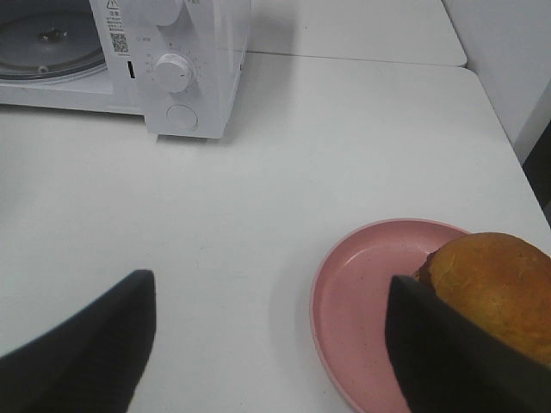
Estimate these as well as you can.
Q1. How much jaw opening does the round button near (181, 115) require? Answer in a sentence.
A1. From the image, the width of the round button near (181, 115) is estimated at 36 millimetres.

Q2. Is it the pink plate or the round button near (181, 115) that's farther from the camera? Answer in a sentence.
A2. Between the pink plate and the round button near (181, 115), the object deeper in the scene is the round button.

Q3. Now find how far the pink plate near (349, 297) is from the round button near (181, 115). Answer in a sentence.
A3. The pink plate near (349, 297) lies at a distance from the round button near (181, 115) of about 278 millimetres.

